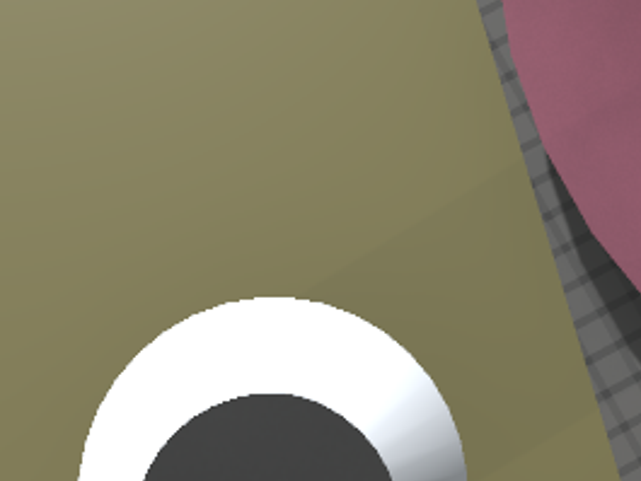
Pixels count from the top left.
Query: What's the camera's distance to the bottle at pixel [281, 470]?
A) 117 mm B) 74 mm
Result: A
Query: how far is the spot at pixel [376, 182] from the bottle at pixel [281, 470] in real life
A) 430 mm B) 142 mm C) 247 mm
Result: B
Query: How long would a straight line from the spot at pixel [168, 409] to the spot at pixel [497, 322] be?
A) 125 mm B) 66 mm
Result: A
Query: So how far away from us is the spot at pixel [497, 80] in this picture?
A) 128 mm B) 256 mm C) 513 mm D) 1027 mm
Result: B
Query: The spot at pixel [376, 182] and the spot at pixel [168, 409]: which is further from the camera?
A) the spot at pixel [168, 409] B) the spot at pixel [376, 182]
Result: B
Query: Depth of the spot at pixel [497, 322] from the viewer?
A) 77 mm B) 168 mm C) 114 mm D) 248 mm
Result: D
